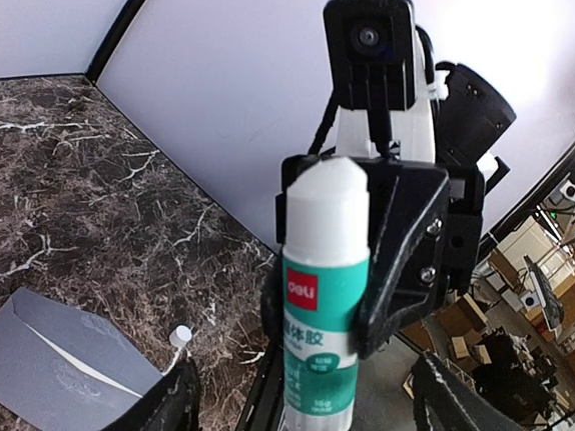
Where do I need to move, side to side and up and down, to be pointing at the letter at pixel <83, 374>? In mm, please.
231 to the left and 200 down
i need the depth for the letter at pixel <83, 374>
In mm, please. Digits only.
277
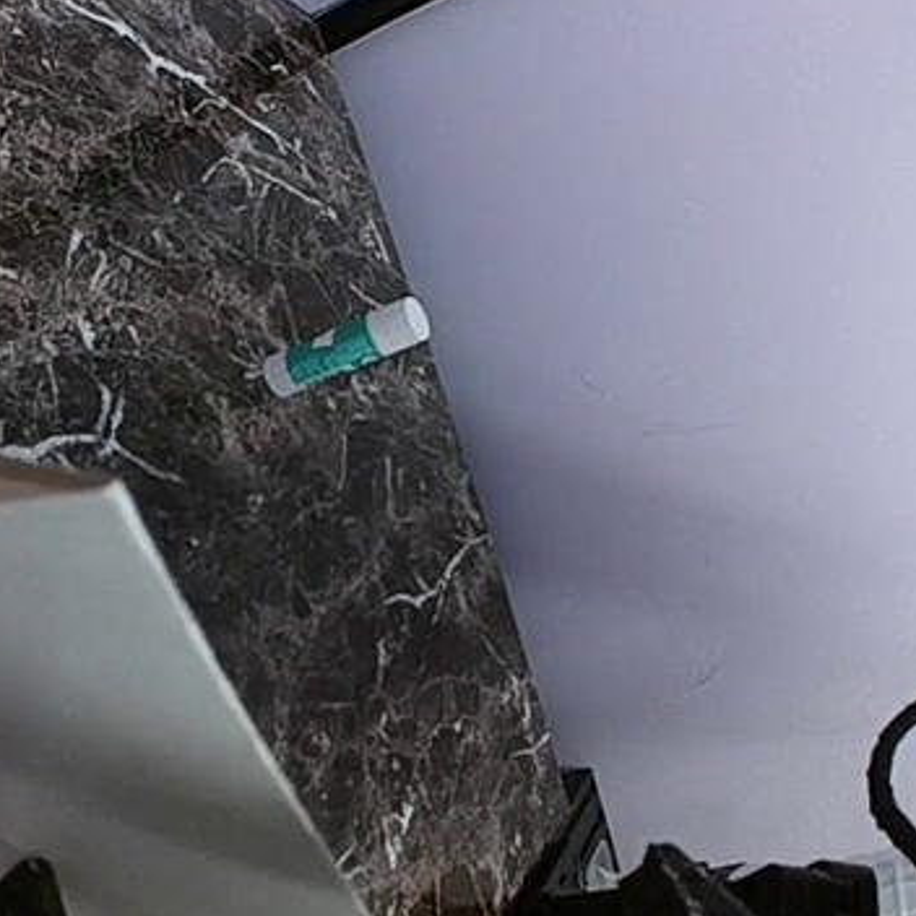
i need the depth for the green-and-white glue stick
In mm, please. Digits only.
450
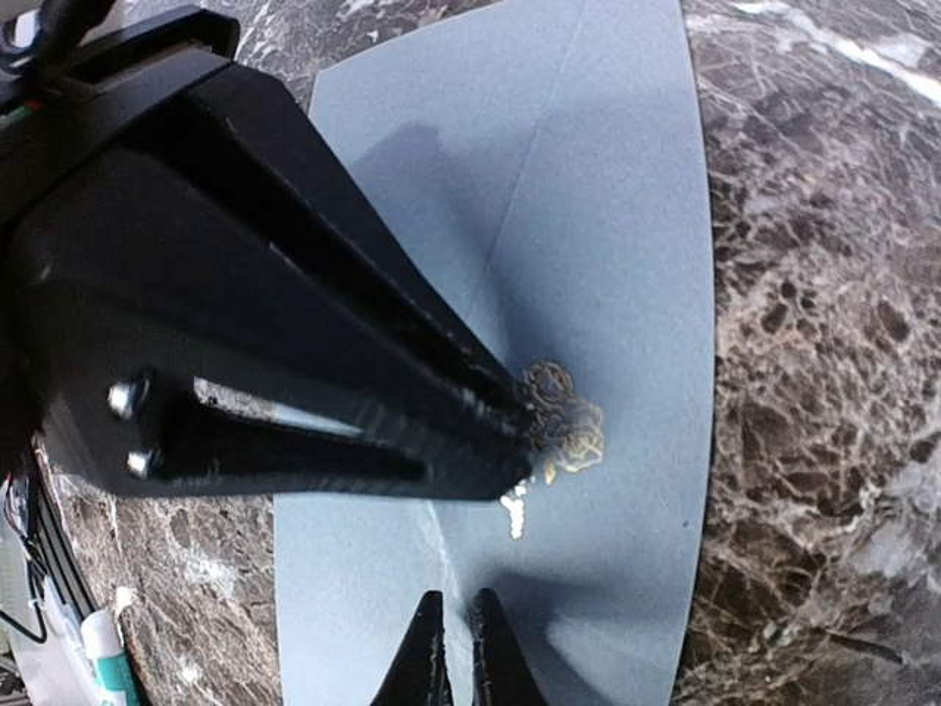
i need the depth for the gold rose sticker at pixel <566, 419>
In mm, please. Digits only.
93
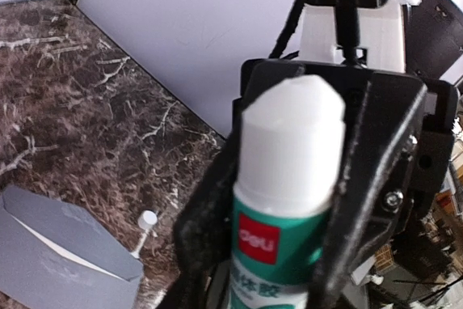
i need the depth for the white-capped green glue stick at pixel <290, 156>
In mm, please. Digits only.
48
